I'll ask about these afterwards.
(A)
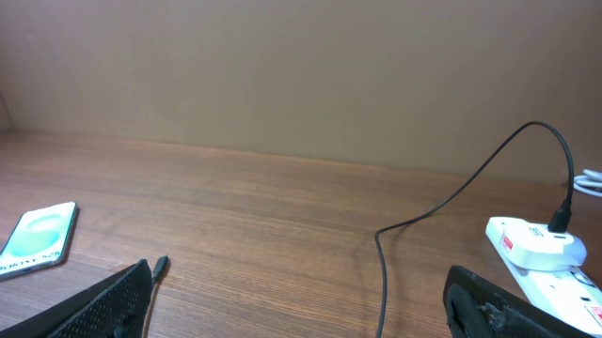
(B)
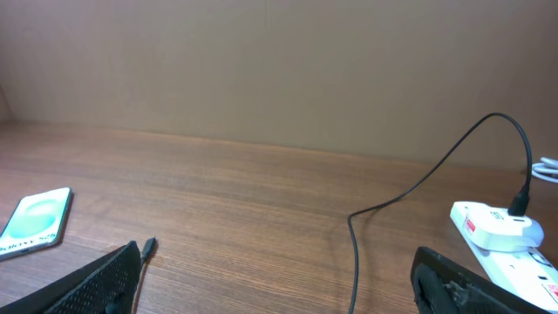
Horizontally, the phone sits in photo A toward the left.
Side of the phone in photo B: left.
